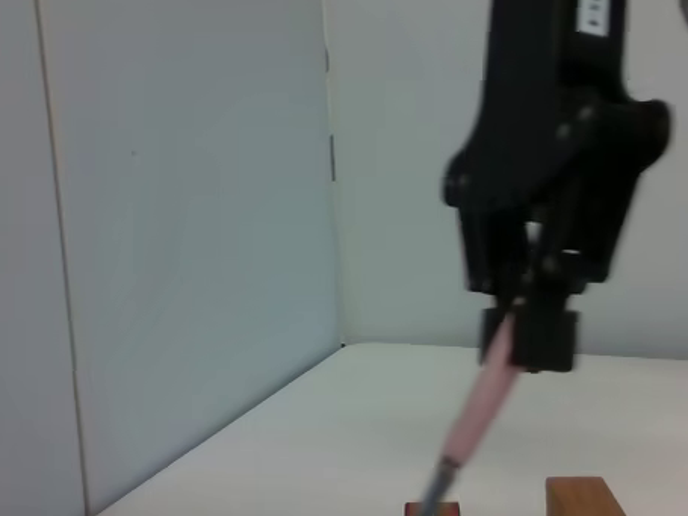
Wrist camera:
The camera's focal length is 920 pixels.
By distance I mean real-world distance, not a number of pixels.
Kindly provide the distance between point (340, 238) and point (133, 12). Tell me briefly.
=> Around 36.0 centimeters, point to point.
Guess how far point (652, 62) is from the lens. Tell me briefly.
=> 75.9 centimeters.
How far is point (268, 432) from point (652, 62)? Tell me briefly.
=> Approximately 42.2 centimeters.
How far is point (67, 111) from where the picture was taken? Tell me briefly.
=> It's about 50.6 centimeters away.
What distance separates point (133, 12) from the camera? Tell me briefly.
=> 56.3 centimeters.
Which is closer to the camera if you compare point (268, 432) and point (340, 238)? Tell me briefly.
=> Should be point (268, 432).
